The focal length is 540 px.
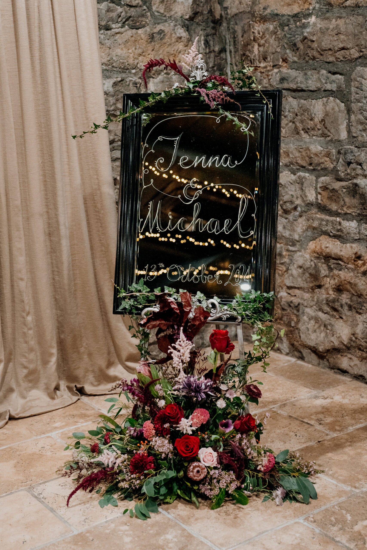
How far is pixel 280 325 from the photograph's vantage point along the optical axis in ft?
10.5

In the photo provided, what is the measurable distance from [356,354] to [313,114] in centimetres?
129

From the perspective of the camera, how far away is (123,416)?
2412mm

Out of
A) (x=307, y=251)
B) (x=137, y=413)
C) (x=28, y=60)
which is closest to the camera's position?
(x=137, y=413)

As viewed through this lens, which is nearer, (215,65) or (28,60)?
(28,60)

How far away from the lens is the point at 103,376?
278cm

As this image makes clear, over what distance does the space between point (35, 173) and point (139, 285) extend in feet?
2.79

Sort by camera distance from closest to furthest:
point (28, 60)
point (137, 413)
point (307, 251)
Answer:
point (137, 413) → point (28, 60) → point (307, 251)

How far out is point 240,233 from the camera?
2.07 metres

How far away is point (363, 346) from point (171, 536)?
1584mm

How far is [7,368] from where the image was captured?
2547 mm

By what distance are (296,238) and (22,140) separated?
1540mm

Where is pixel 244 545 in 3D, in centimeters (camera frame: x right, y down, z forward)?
(18, 79, 159)

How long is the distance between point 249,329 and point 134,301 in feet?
4.81

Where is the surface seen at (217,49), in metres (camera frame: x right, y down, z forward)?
(0.20, -1.35, 3.25)

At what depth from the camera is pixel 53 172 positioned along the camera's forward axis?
2.57m

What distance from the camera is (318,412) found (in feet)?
8.14

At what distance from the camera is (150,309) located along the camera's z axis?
80.8 inches

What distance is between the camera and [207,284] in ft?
6.87

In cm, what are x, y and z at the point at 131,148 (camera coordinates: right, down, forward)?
(-21, -50, 216)

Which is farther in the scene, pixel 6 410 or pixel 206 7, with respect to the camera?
pixel 206 7

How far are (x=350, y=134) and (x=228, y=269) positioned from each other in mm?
1175

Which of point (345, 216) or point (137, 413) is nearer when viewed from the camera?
point (137, 413)
